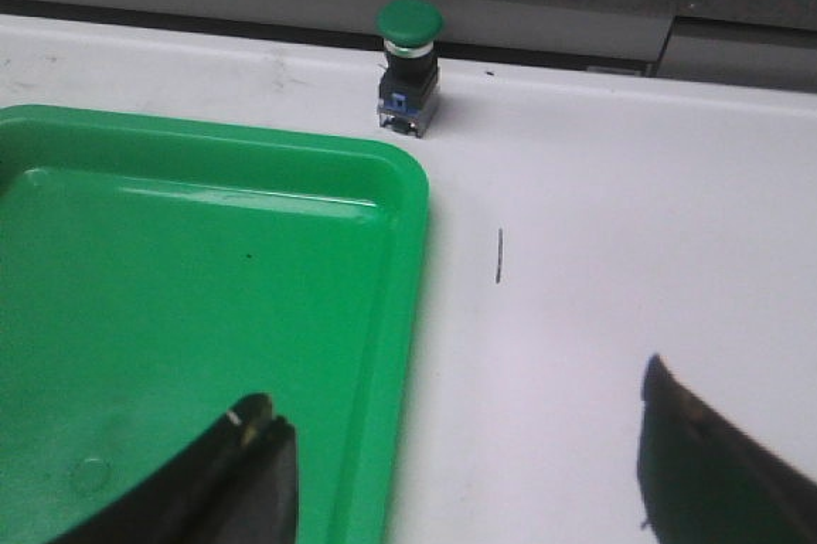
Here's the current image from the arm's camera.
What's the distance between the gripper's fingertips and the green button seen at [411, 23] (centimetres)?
32.1cm.
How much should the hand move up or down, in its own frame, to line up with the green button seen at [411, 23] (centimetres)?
Up: 5.1cm.
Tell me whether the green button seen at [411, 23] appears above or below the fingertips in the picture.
Above.
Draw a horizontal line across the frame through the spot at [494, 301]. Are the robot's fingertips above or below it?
Below.
